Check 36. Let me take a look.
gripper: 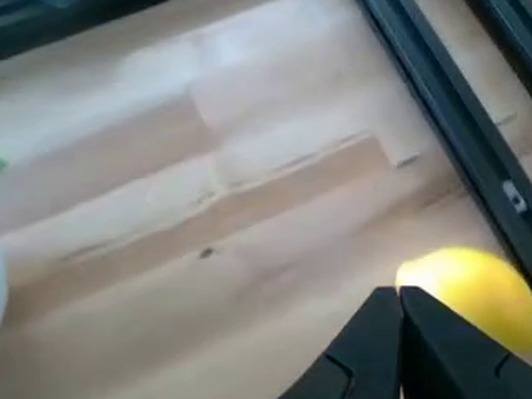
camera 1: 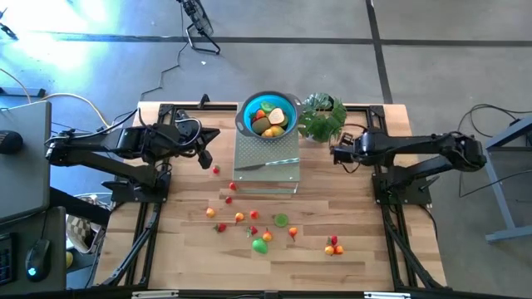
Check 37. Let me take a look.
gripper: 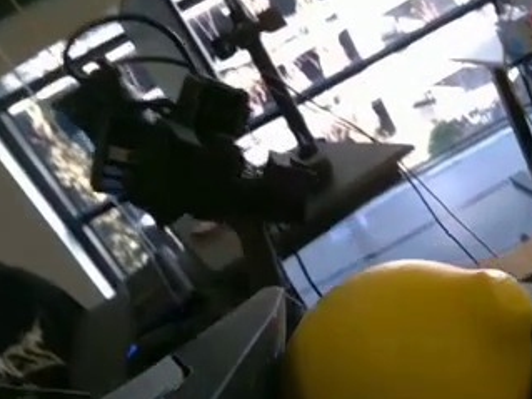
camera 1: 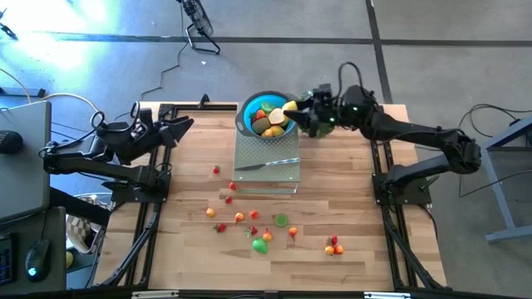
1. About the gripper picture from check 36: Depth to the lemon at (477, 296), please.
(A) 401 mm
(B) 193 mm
(B)
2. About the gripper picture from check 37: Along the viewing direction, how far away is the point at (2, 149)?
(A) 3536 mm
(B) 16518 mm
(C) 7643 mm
(A)
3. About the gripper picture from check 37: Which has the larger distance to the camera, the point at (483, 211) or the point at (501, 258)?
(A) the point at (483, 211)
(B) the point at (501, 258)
(A)
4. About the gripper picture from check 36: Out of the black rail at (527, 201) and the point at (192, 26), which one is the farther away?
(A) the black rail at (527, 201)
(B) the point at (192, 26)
(B)
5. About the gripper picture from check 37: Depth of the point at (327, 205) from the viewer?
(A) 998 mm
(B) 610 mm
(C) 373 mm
(A)
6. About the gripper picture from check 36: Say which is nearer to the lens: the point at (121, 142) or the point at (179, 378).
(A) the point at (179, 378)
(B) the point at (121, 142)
(A)
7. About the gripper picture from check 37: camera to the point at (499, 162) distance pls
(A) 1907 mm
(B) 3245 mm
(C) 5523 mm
(B)
